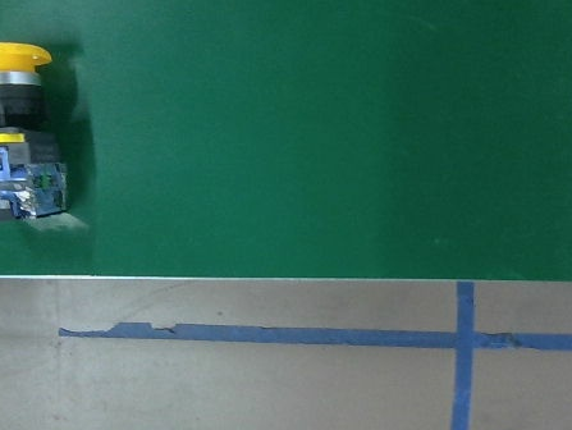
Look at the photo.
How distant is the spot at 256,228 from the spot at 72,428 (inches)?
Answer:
about 8.0 inches
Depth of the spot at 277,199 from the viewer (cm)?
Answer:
about 28.6 centimeters
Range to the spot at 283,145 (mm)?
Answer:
about 285 millimeters
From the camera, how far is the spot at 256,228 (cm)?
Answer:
about 28.7 centimeters
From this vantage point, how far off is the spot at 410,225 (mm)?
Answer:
about 283 millimeters
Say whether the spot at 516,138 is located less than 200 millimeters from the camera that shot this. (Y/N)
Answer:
N
